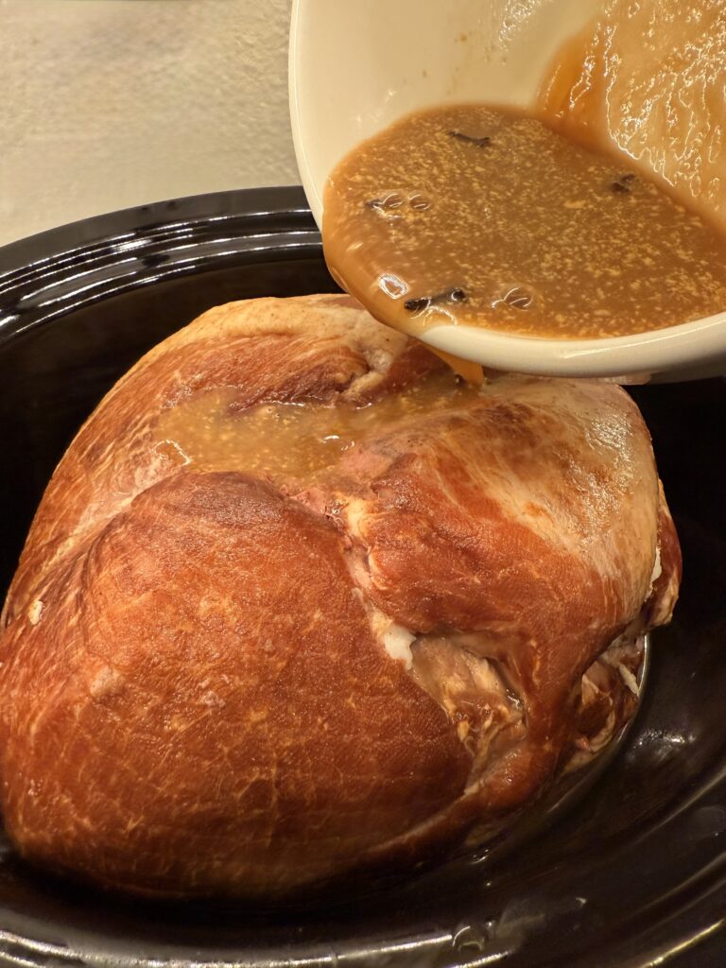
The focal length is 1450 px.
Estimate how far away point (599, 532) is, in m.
0.428
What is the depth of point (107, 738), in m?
0.397
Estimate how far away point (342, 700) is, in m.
0.401
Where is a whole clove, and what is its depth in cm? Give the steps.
Position in the image: (436, 299)
Edge pixels: (404, 307), (466, 293)
Span in the image = √((466 - 404)² + (307 - 293)²) = 64 px
Physical span ≈ 1.6 cm
Distance from the camera = focal length × physical span / span in the image = 1450 × 1.6 / 64 = 36.2 cm
